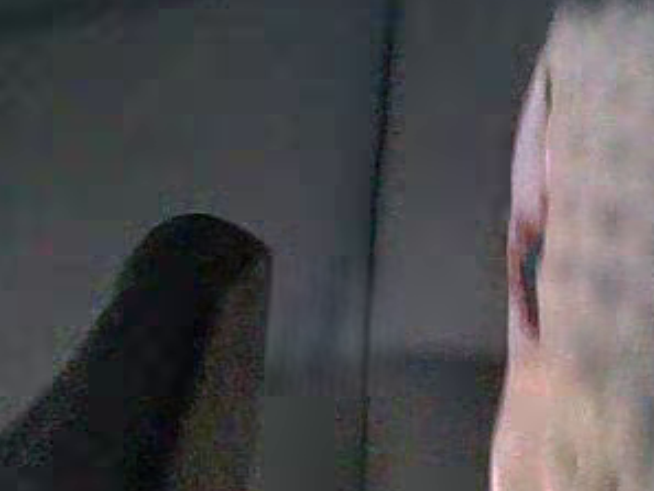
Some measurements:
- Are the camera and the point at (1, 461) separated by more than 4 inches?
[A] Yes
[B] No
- [B] No
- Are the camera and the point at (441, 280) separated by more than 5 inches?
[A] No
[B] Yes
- [B] Yes
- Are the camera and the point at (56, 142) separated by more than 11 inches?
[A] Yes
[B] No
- [A] Yes
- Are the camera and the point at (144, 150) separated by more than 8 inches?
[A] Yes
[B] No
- [A] Yes
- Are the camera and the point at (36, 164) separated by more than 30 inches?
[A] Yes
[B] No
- [B] No
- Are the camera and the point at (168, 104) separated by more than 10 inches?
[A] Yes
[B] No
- [A] Yes
